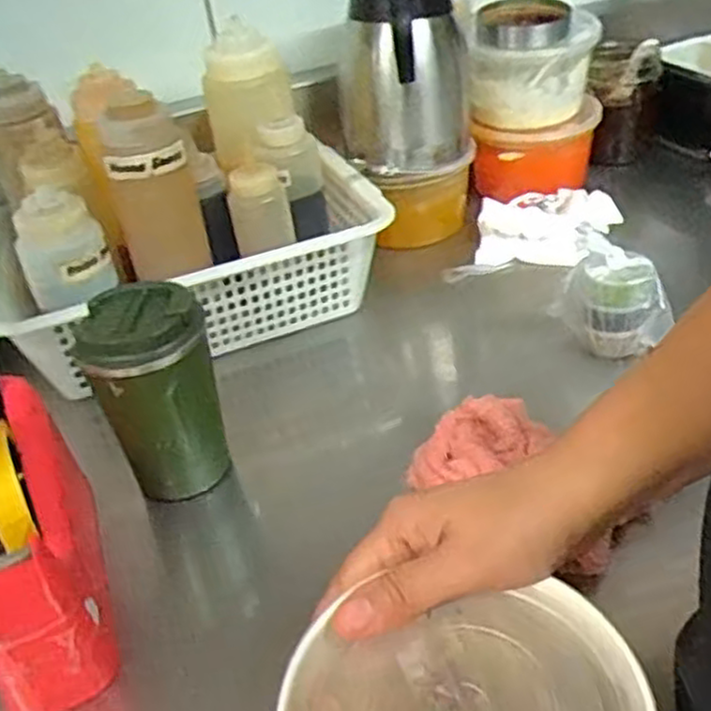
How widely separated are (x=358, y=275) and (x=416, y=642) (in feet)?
1.350

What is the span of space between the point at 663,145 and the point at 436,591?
0.761m

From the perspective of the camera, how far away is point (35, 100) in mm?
635

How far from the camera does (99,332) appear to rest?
0.470 metres

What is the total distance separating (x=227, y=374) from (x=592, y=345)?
0.319 meters

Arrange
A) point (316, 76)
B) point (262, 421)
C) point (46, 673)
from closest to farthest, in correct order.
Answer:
point (46, 673), point (262, 421), point (316, 76)

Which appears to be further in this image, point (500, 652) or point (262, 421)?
point (262, 421)

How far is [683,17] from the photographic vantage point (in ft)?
3.298

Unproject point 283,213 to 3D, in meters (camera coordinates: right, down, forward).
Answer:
(-0.065, -0.128, 0.675)

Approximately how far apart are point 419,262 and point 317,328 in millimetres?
175

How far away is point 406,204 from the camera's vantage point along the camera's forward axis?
764 millimetres

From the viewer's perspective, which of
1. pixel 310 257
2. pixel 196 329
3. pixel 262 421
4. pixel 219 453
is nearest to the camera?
pixel 196 329

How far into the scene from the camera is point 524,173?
2.797 ft

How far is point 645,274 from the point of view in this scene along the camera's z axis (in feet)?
1.883

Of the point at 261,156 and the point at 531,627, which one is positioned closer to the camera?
the point at 531,627

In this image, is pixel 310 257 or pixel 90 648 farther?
pixel 310 257

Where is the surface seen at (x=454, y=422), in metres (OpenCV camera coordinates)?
(0.070, 0.047, 0.529)

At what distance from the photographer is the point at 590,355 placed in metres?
0.642

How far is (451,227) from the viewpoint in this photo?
0.811m

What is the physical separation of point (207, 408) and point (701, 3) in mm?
901

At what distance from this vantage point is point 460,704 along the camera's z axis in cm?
28.3

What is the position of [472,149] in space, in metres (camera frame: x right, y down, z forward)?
(0.120, -0.211, 0.769)

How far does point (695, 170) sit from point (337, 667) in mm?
796
